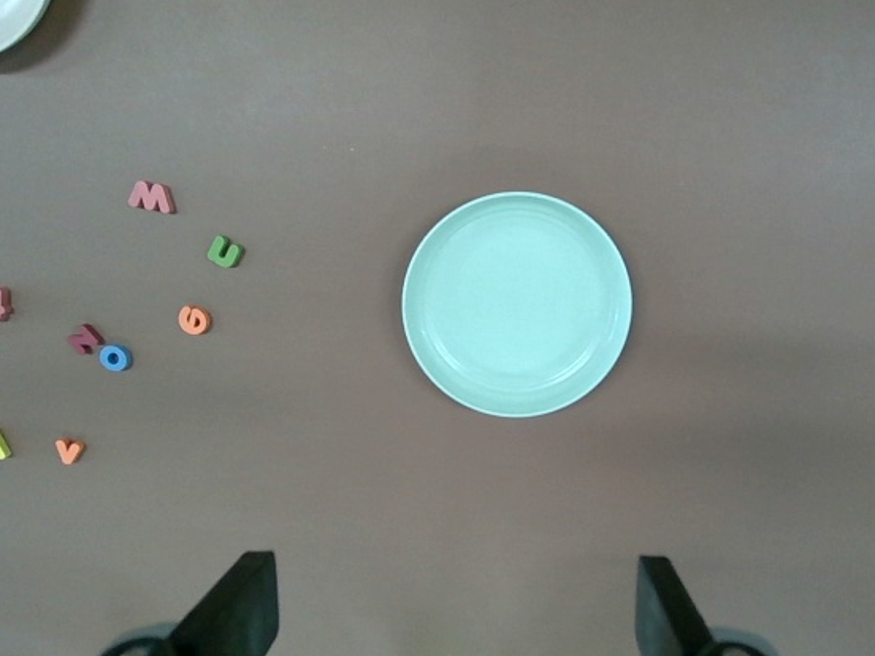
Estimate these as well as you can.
Width across the green plate located at (515, 305), please. I need it in cm. Leave out the unit.
20
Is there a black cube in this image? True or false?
False.
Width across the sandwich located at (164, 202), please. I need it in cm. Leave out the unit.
Not in view.
